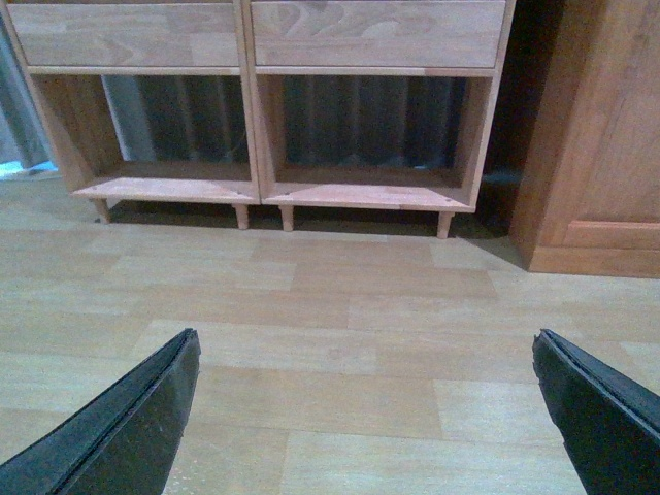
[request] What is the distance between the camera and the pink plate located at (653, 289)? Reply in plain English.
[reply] I can't tell, because I don't see any pink plate.
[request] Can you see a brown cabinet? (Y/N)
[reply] Y
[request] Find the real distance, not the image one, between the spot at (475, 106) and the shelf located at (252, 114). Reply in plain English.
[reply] Estimated: 22.4 inches.
